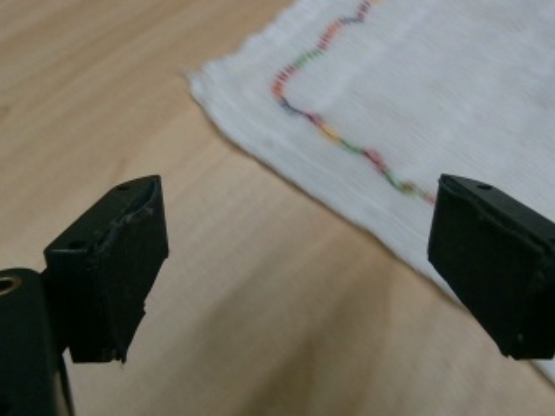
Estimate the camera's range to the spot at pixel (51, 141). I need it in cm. 15.8
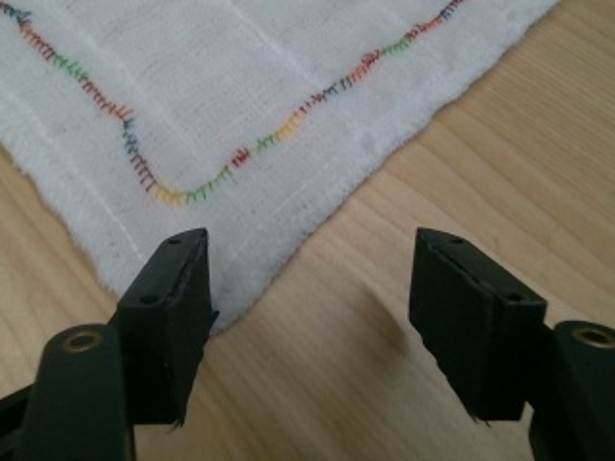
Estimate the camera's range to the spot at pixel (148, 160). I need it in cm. 12.3
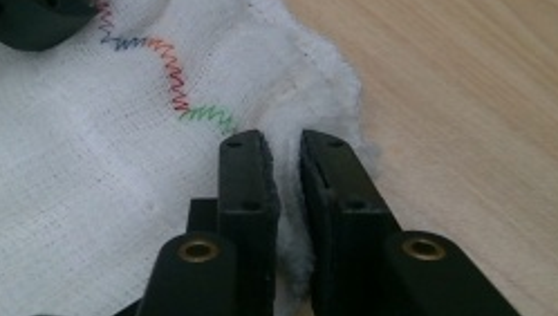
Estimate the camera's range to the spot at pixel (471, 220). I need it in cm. 11.9
